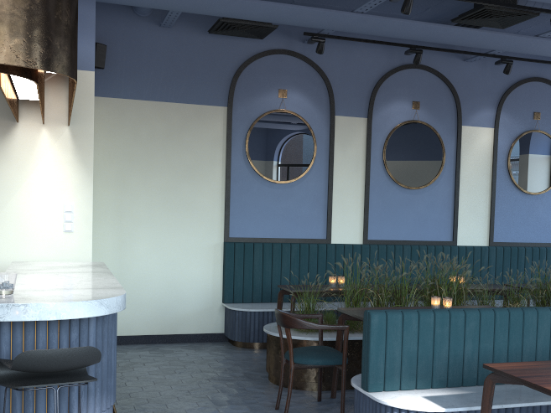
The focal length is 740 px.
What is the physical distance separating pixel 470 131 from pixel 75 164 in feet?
16.8

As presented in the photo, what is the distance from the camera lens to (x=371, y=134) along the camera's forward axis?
9.05 m

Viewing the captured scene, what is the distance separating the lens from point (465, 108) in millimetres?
9397

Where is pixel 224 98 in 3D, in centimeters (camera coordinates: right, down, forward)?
(-57, -121, 854)

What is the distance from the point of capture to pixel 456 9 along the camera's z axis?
28.1ft

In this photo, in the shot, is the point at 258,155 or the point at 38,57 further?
the point at 258,155

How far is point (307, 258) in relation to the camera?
8751 mm

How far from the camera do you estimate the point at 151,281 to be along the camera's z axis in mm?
8330

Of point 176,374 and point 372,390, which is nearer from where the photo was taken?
point 372,390

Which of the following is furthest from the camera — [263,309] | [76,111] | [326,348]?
[263,309]

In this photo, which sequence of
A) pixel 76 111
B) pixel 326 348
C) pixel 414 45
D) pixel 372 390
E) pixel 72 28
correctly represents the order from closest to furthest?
pixel 72 28
pixel 372 390
pixel 326 348
pixel 76 111
pixel 414 45

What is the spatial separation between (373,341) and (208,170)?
14.5 feet

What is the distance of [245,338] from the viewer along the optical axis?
811 centimetres

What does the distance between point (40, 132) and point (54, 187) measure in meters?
0.47

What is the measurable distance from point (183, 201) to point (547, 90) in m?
5.03

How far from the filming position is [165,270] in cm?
837

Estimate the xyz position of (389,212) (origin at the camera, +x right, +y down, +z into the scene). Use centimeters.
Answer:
(141, 7, 912)

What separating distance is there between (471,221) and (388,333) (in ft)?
17.4

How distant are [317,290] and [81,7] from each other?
10.9ft

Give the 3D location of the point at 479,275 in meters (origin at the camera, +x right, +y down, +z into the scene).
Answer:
(2.62, 0.88, 9.39)

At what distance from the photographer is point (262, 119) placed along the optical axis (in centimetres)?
866

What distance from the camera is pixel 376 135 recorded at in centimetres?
906

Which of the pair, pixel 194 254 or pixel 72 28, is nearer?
pixel 72 28
